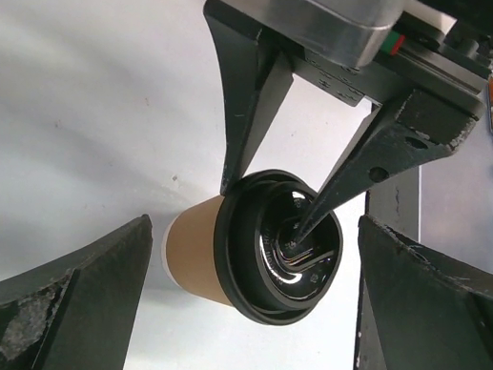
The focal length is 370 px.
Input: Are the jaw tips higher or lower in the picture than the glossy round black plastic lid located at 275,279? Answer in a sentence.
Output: The jaw tips are higher in the picture.
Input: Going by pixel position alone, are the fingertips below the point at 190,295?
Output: No.
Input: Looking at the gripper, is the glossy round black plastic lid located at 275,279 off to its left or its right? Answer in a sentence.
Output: Horizontally, the glossy round black plastic lid located at 275,279 is offset from the gripper to the right.
